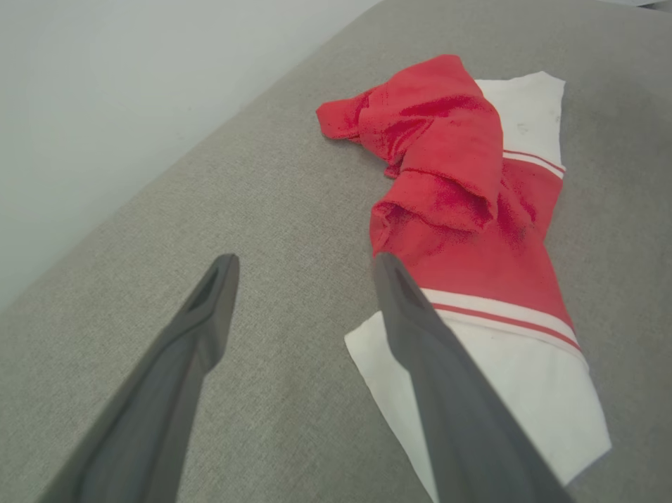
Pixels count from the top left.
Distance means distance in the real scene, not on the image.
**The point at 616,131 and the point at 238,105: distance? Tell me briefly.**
About 21.1 inches, straight-line.

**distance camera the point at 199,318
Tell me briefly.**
Somewhere near 3.2 inches.

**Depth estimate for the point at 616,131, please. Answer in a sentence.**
It's roughly 12.0 inches from the lens.

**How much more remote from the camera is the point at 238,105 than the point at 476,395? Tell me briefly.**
Roughly 21.0 inches.

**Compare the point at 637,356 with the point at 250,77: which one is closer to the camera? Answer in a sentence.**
It's the point at 637,356.

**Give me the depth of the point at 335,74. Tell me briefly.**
17.0 inches or so.

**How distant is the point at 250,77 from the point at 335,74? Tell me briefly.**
Best guess: 9.2 inches.

